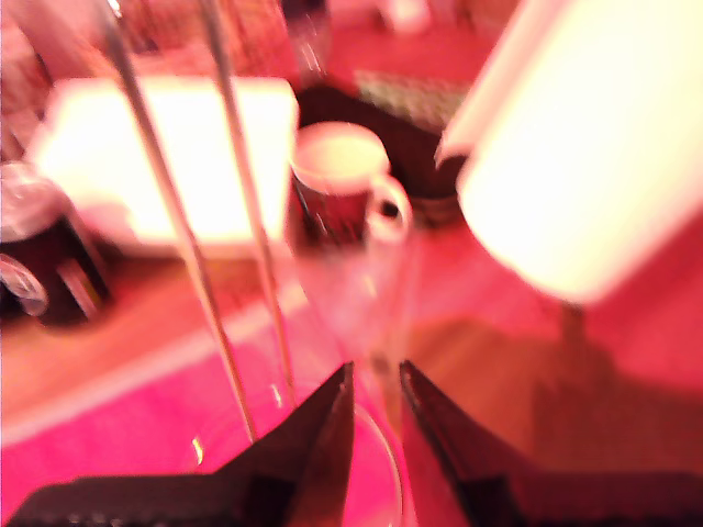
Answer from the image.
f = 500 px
The estimated depth of the point at 309,290 from the camera is 42.0 centimetres.
The estimated depth of the point at 525,69 from the camera is 21.1 centimetres.
The estimated depth of the point at 97,75 from the camera is 46.2 centimetres.
The estimated depth of the point at 445,343 from the camera is 38.0 centimetres.
